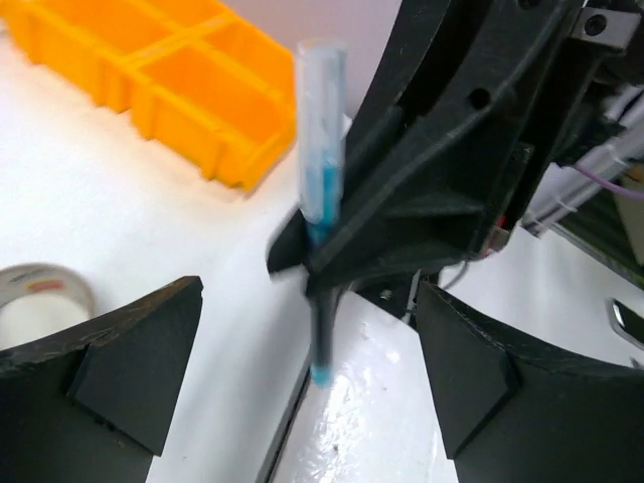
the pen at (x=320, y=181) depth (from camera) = 10.7 cm
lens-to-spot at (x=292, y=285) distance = 44.8 cm
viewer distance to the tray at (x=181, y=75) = 51.4 cm
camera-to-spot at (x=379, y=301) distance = 47.9 cm
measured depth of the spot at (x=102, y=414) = 8.5 cm
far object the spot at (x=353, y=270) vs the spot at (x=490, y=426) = the spot at (x=353, y=270)
